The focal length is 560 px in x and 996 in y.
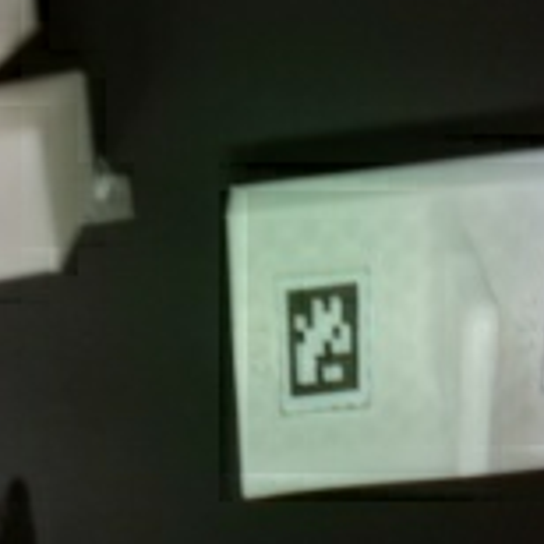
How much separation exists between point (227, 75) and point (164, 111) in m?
0.019

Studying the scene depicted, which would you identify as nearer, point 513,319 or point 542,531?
point 513,319

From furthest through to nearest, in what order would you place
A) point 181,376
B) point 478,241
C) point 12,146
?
point 181,376 → point 478,241 → point 12,146

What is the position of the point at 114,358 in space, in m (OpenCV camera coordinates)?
(-0.049, 0.015, 0.175)

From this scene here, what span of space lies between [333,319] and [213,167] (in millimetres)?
42

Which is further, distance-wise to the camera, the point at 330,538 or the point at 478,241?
the point at 330,538

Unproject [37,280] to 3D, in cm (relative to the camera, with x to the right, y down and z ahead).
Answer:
(-7.0, 0.1, 16.9)

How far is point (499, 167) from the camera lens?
0.151m

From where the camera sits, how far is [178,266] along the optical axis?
16.7 cm

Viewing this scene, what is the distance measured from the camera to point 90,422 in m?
0.181

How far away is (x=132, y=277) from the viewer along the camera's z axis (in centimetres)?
16.8

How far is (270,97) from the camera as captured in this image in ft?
0.505

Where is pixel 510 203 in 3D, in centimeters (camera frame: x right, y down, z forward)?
(6.3, -1.0, 14.7)

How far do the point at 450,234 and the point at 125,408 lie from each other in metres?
0.104

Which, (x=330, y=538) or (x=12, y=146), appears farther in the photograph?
(x=330, y=538)

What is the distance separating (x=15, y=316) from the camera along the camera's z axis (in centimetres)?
17.2

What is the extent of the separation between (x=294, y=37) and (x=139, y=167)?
0.049m

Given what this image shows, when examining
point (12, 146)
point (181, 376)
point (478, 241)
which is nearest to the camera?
point (12, 146)

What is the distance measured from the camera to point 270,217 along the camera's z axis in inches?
5.86

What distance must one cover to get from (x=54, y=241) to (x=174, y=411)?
5.8 cm

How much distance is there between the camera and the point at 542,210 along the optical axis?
0.147m

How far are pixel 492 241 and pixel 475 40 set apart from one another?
3.1 cm

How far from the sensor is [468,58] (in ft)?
0.492
